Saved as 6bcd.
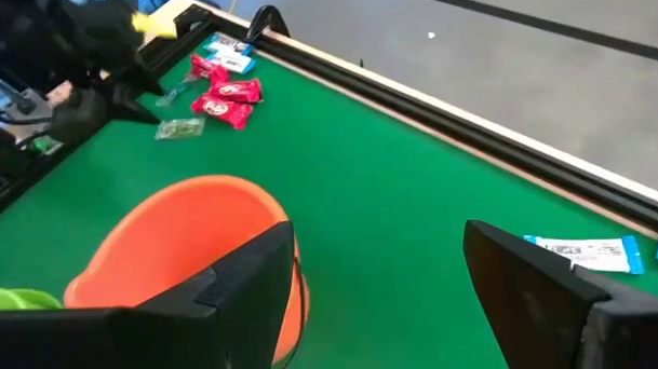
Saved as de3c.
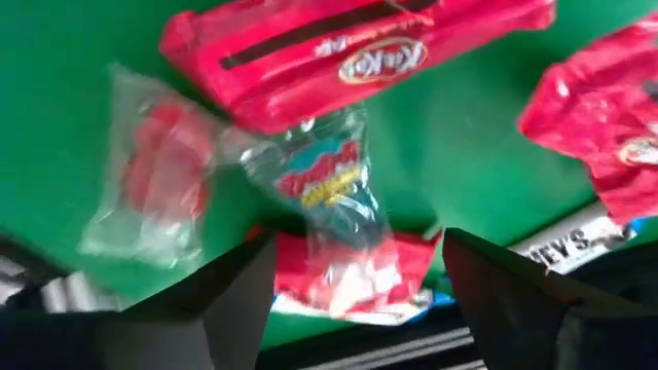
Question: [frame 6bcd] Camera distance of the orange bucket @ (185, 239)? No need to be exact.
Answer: about 12 inches

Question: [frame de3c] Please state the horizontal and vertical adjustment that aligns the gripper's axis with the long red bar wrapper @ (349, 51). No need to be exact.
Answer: left: 0 inches, up: 2 inches

